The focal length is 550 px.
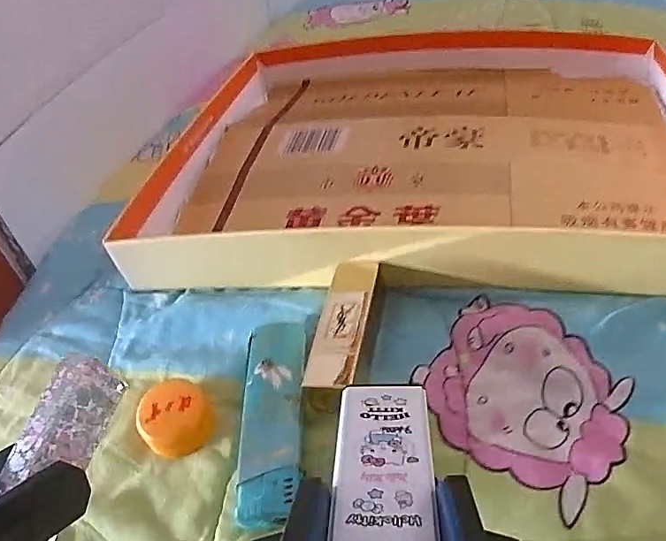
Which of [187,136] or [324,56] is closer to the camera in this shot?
[187,136]

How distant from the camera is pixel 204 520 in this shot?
0.557ft

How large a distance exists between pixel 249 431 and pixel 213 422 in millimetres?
23

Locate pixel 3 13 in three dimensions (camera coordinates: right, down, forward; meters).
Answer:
(-0.213, -0.173, 0.275)

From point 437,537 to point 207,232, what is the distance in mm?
221

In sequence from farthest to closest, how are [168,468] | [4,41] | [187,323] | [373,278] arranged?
1. [4,41]
2. [187,323]
3. [373,278]
4. [168,468]

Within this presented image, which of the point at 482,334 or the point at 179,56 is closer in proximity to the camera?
the point at 482,334

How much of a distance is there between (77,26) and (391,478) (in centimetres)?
37.9

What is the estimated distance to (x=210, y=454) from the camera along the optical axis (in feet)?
0.619

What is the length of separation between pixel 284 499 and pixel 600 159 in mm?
232

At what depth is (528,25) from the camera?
44.5cm

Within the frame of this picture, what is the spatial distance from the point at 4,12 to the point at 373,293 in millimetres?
301

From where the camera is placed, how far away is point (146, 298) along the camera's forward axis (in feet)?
0.861

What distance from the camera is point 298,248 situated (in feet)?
0.727

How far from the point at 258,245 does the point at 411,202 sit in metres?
0.084

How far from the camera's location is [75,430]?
154 mm

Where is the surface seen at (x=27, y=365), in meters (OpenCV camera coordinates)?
(-0.160, 0.043, 0.248)

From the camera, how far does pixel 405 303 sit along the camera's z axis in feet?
0.720

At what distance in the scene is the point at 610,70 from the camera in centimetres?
33.4

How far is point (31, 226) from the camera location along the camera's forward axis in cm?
31.9

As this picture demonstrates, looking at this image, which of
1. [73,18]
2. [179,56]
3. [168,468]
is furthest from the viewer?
[179,56]

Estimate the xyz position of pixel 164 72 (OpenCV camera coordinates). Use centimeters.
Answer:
(-14.9, -17.6, 44.1)

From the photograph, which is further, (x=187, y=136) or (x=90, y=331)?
(x=187, y=136)
